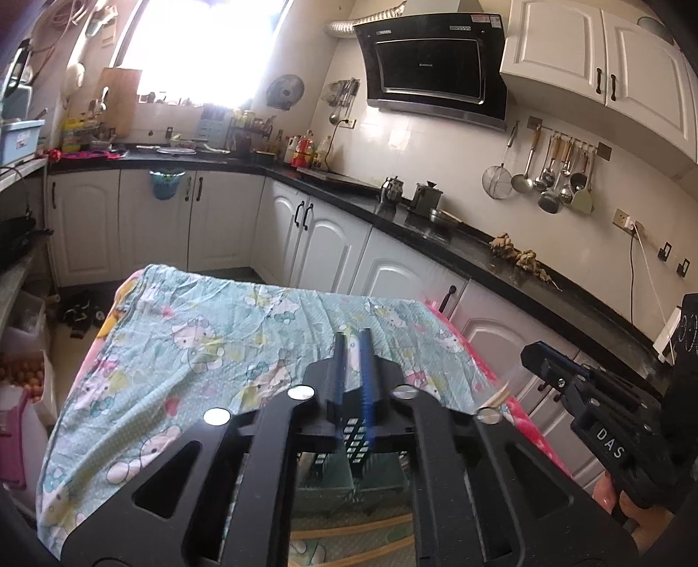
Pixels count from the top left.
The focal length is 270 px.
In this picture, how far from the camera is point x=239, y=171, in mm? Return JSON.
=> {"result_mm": 1271}
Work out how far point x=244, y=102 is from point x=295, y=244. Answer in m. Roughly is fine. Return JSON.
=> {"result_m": 1.21}
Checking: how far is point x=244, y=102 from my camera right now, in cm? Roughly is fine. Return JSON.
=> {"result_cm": 151}
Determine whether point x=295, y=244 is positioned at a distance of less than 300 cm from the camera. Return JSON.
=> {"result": true}
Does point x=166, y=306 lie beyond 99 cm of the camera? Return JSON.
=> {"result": false}
